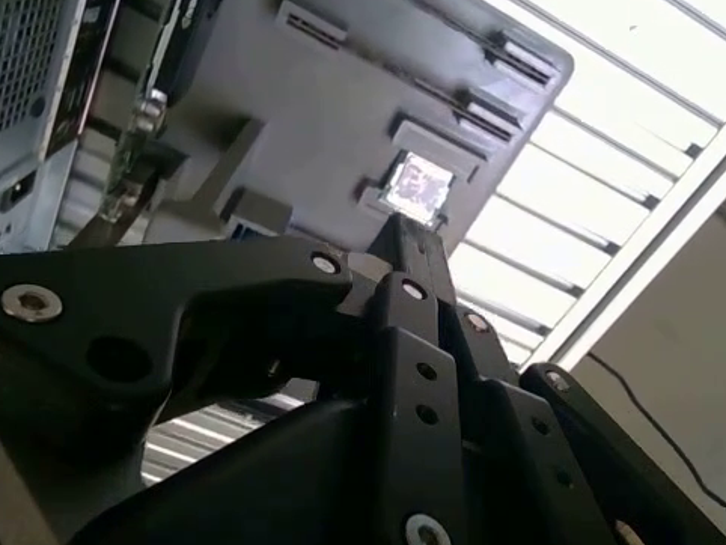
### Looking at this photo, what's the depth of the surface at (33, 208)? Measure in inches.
15.1 inches

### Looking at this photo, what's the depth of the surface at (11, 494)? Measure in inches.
2.6 inches

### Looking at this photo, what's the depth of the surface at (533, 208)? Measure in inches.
15.0 inches

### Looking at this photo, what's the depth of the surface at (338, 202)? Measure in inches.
14.9 inches

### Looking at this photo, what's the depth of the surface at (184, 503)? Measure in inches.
2.5 inches

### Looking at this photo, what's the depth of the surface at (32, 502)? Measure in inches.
2.5 inches

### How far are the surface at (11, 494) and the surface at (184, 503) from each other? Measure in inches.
0.8 inches

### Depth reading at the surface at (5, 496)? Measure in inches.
2.7 inches

